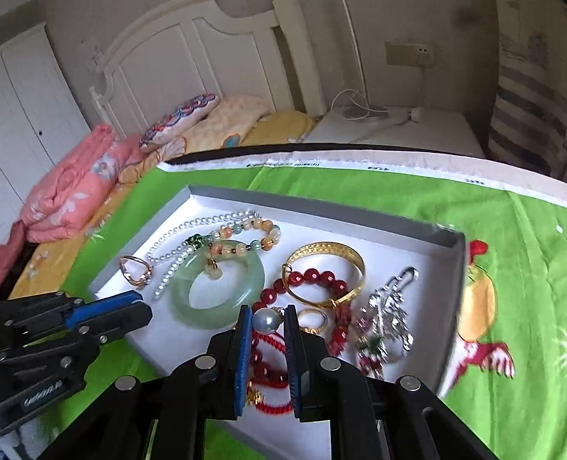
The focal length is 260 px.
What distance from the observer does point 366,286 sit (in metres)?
0.17

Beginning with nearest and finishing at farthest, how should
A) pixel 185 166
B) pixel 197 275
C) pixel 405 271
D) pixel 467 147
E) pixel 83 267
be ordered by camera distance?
pixel 405 271 < pixel 197 275 < pixel 83 267 < pixel 185 166 < pixel 467 147

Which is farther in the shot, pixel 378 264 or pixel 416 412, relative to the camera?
pixel 378 264

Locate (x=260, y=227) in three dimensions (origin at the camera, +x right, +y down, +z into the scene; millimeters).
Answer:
(-22, -2, 244)

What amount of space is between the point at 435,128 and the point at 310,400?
0.80 m

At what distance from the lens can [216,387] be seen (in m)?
0.07

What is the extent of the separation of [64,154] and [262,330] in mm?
2348

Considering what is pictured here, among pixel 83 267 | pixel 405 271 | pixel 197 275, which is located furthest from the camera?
pixel 83 267

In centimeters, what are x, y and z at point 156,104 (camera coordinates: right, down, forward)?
(-68.5, -71.4, 119.0)

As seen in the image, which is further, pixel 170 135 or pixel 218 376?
pixel 170 135

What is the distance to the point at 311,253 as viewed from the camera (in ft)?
0.66

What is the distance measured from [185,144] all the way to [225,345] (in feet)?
2.70

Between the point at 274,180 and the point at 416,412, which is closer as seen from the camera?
the point at 416,412

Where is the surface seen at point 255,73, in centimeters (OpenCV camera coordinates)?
(-10.2, -63.4, 90.1)

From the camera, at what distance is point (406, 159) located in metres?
0.28

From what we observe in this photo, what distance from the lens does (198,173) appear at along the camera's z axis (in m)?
0.39

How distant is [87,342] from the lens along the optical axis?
102 mm

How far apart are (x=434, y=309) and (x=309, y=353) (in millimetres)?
108

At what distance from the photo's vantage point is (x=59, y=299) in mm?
134

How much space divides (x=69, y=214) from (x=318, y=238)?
1.01 metres

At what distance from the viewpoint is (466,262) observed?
5.20 inches

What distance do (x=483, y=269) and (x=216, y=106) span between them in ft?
3.34

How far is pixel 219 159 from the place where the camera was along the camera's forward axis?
0.40 metres
